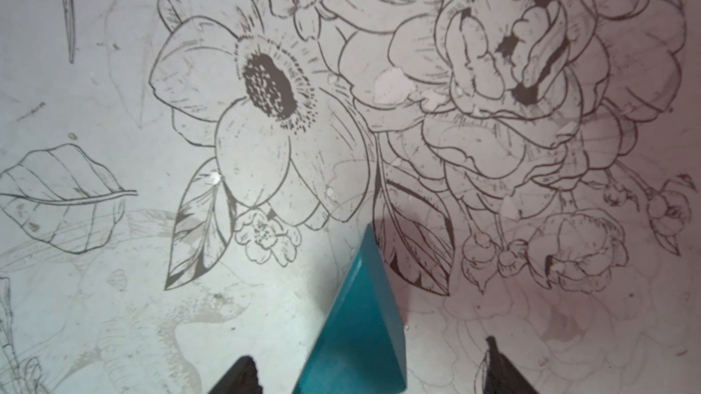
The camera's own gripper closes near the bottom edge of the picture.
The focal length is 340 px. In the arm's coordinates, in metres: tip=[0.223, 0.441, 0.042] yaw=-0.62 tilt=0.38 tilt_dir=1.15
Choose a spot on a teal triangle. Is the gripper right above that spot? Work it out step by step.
Teal triangle: pixel (356, 347)
Going straight down, the gripper lands at: (372, 374)
Offset right in the image ≈ -0.005 m
Offset up in the image ≈ 0.007 m
Image right, in the arm's axes = (cos(yaw), sin(yaw)) = (cos(-0.62), sin(-0.62)) = (0.814, -0.581)
Image up, in the arm's axes = (-sin(yaw), cos(yaw)) = (0.581, 0.814)
Move = offset right × image right + offset up × image up = -0.005 × (0.814, -0.581) + 0.007 × (0.581, 0.814) = (0.000, 0.009) m
New position = tip + move = (0.223, 0.441) + (0.000, 0.009) = (0.223, 0.450) m
Distance to move = √(0.000² + 0.009²) = 0.009 m
Lined up (within 0.02 m)? 0.009 < 0.02, so yes
